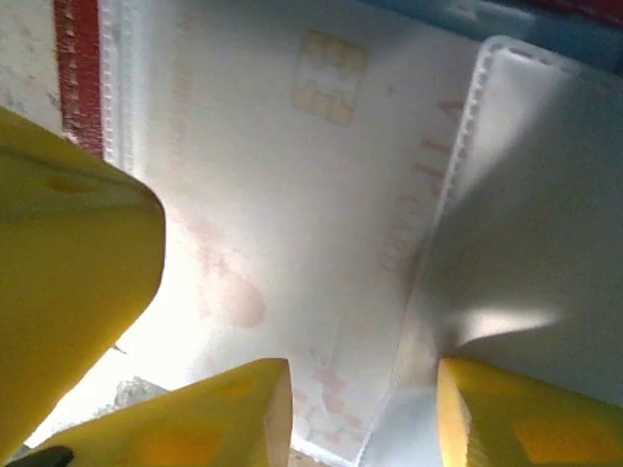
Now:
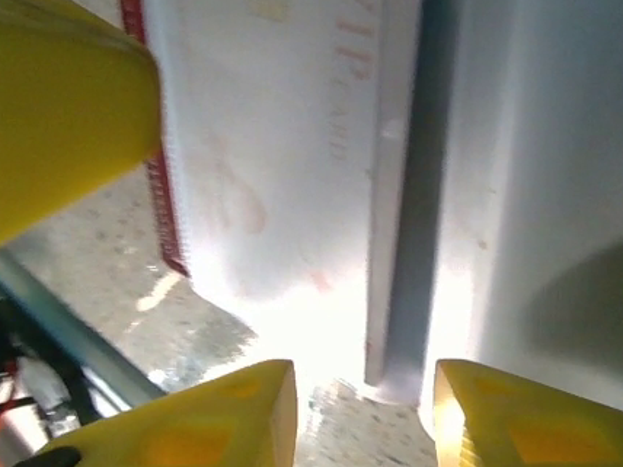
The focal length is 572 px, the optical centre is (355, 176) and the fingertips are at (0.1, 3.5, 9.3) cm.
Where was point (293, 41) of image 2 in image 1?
[353, 146]
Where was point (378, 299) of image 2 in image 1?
[401, 400]
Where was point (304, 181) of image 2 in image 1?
[336, 286]
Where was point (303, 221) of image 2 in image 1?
[319, 323]
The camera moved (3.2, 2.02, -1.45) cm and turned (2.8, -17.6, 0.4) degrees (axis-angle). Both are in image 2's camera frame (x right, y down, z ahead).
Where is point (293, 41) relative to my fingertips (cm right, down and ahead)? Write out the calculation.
Same point in image 1: (353, 146)
Lens distortion: small
Corrected for the turn = (353, 146) rotated by (-2.8, 17.6, -0.4) degrees = (534, 173)
Shift in x = 534 - 293 = 241 px
Pixels from centre = 534 - 355 = 179 px
Depth = (focal length × move right - pixels from centre × move ahead) / shift = (572 × 3.2 - 179 × (-1.45)) / 241 = (1830.4 - (-259.55)) / 241 = 2089.95 / 241 = 8.7 cm
Right of the camera = (x - centre x) × depth / focal length = (293 - 355) × 8.7 / 572 = -0.9 cm
Down from the camera = (y - centre y) × depth / focal length = (41 - 176) × 8.7 / 572 = -2.1 cm
Offset = (right, down, depth) - fingertips = (-0.9, -2.1, 8.7) - (0.1, 3.5, 9.3) = (-1.0, -5.6, -0.6) cm
Is that point where the fingertips would close? no
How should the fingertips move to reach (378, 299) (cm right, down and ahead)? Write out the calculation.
Same point in image 1: (401, 400)
Lens distortion: small
Corrected for the turn = (401, 400) rotated by (-2.8, 17.6, -0.4) degrees = (594, 451)
Shift in x = 594 - 378 = 216 px
Pixels from centre = 594 - 355 = 239 px
Depth = (focal length × move right - pixels from centre × move ahead) / shift = (572 × 3.2 - 239 × (-1.45)) / 216 = (1830.4 - (-346.55)) / 216 = 2176.95 / 216 = 10.1 cm
Right of the camera = (x - centre x) × depth / focal length = (378 - 355) × 10.1 / 572 = 0.4 cm
Down from the camera = (y - centre y) × depth / focal length = (299 - 176) × 10.1 / 572 = 2.2 cm
Offset = (right, down, depth) - fingertips = (0.4, 2.2, 10.1) - (0.1, 3.5, 9.3) = (0.3, -1.3, 0.8) cm
Is that point where the fingertips would close? maybe
